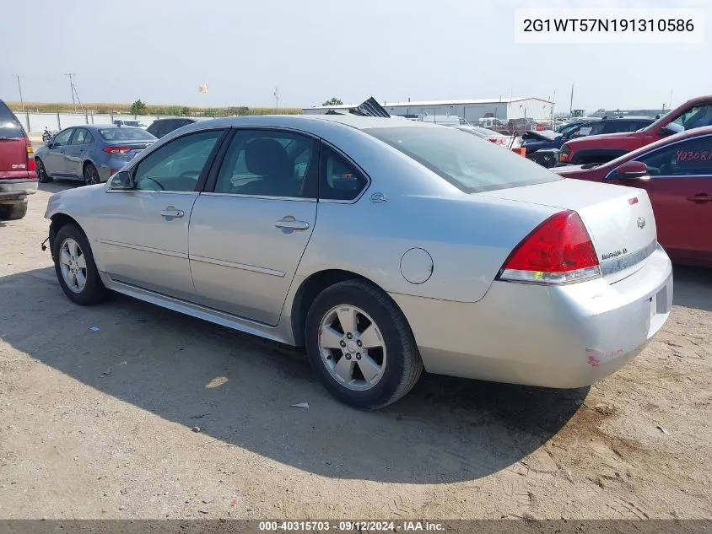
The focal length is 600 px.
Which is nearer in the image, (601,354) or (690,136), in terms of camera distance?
(601,354)

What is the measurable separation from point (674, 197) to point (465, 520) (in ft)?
15.2

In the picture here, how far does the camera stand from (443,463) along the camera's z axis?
2.99 m

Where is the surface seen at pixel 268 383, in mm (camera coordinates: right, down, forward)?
(-558, 744, 3865)

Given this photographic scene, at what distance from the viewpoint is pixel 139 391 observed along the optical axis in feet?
12.3

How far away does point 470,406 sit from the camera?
3.56 metres

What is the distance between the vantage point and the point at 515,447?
3.12 metres

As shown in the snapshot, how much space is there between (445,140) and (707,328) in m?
2.66

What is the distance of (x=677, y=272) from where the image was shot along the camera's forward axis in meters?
6.49

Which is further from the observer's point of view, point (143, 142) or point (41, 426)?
point (143, 142)

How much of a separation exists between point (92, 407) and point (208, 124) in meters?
2.11

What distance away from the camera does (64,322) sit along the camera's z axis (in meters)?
4.89

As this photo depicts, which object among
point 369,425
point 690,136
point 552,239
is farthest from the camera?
point 690,136

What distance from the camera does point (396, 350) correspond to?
3.19 metres

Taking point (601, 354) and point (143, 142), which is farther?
point (143, 142)

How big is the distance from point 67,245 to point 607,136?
8.58 m

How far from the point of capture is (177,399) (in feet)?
12.0

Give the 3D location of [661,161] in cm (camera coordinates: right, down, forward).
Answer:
(315, -109, 624)

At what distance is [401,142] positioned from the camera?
362cm

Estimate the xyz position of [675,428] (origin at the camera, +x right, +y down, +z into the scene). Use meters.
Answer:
(1.73, 0.88, 3.27)

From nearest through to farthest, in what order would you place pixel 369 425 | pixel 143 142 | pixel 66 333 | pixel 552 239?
pixel 552 239 → pixel 369 425 → pixel 66 333 → pixel 143 142

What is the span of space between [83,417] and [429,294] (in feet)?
6.83

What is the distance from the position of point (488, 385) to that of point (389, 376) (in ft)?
2.89
